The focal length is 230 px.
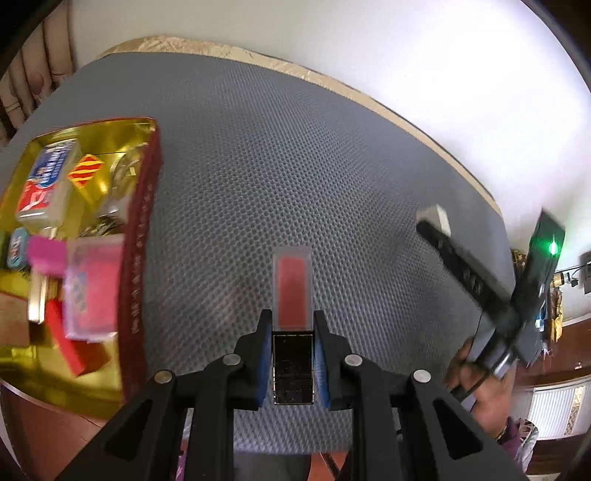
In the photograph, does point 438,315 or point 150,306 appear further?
point 438,315

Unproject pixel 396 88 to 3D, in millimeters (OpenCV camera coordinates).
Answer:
(203, -322, 317)

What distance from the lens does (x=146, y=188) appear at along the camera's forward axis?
14.6 cm

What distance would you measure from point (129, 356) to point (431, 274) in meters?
0.316

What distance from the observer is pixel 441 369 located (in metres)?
0.201

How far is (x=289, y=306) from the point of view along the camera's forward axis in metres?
0.110

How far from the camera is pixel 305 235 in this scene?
0.690 ft

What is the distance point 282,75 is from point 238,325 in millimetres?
386

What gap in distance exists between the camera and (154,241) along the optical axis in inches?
6.52

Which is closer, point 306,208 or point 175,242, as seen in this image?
point 175,242

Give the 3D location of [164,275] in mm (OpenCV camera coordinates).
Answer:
(-102, 17, 161)

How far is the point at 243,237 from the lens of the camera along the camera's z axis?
7.53 inches

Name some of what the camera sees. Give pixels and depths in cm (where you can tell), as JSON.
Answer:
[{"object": "red toffee tin", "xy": [139, 237], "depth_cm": 14.3}, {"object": "red insert", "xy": [292, 287], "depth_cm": 11.4}, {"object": "white cube", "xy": [438, 217]}]

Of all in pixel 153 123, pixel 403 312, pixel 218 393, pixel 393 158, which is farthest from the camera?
pixel 393 158

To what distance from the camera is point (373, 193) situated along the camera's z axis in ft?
0.865

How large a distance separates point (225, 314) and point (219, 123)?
0.211 meters

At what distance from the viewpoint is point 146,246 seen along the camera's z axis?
6.34 inches

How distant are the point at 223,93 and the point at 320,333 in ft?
1.039
